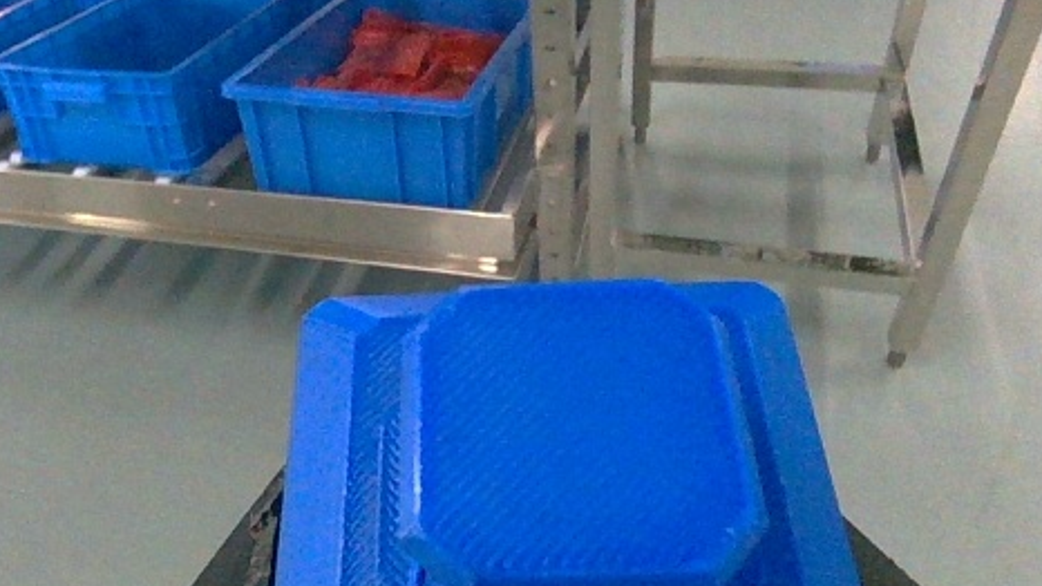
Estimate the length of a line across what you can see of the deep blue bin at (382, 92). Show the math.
Actual size ≈ 41.4 cm
Edge pixels: (231, 80), (521, 104)
Size in the image = √((521 - 231)² + (104 - 80)²) = 291 px
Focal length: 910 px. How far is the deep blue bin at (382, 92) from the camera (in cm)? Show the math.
Distance from the camera = focal length · actual size / size in the image = 910 · 41.4 / 291 = 129.5 cm
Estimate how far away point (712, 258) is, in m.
1.37
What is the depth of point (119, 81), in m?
1.29
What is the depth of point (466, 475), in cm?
6.5
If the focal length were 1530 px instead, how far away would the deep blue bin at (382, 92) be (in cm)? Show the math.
Distance from the camera = focal length · actual size / size in the image = 1530 · 41.4 / 291 = 217.7 cm
